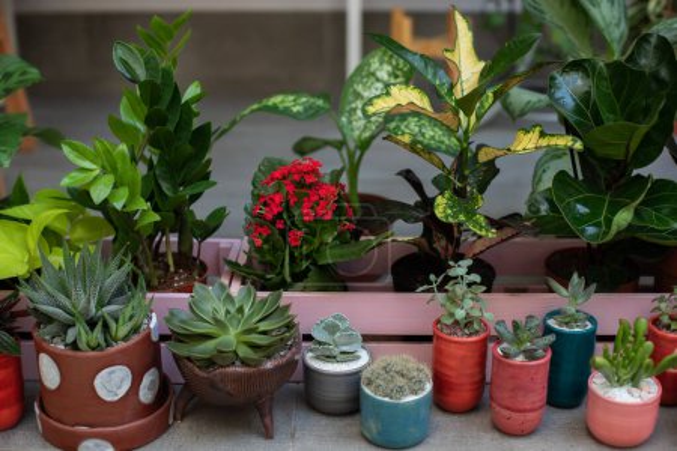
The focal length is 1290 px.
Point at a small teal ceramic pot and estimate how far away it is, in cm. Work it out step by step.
Location: (569, 363)
Endpoints: (558, 310), (566, 408)
Apparent size = √((566 − 558)² + (408 − 310)²) = 98 px
Physical size ≈ 10.3 cm
Distance from the camera = focal length × physical size ÷ apparent size = 1290 × 10.3 ÷ 98 = 135.6 cm
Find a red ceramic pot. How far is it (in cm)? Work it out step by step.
Location: (459, 369)
Endpoints: (456, 412), (461, 337)
Apparent size = √((461 − 456)² + (412 − 337)²) = 75 px
Physical size ≈ 7.8 cm
Distance from the camera = focal length × physical size ÷ apparent size = 1290 × 7.8 ÷ 75 = 134.2 cm
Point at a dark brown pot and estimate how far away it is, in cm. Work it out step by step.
Location: (91, 367)
Endpoints: (41, 385), (160, 378)
Apparent size = √((160 − 41)² + (385 − 378)²) = 119 px
Physical size ≈ 11.9 cm
Distance from the camera = focal length × physical size ÷ apparent size = 1290 × 11.9 ÷ 119 = 129.0 cm
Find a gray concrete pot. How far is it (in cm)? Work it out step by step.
Location: (333, 384)
Endpoints: (306, 393), (370, 360)
Apparent size = √((370 − 306)² + (393 − 360)²) = 72 px
Physical size ≈ 7.6 cm
Distance from the camera = focal length × physical size ÷ apparent size = 1290 × 7.6 ÷ 72 = 136.2 cm
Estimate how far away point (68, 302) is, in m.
1.273
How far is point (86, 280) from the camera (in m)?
1.298
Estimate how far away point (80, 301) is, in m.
1.276
